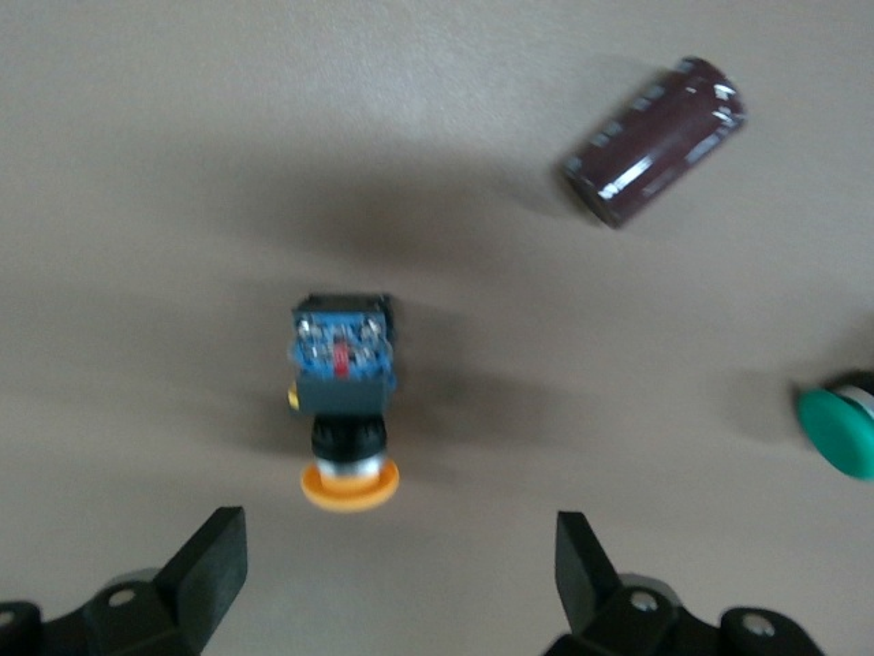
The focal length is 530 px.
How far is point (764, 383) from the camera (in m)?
0.221
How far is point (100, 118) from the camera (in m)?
0.185
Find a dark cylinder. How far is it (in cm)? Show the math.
Location: (687, 110)
Endpoints: (627, 107), (683, 172)
Apparent size = sqrt((683 - 627)^2 + (172 - 107)^2) = 86 px
Actual size ≈ 2.8 cm
Distance from the camera = focal length * actual size / apparent size = 530 * 2.8 / 86 = 17.3 cm
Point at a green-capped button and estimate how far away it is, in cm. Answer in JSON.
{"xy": [839, 427], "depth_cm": 20.6}
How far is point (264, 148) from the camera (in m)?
0.188
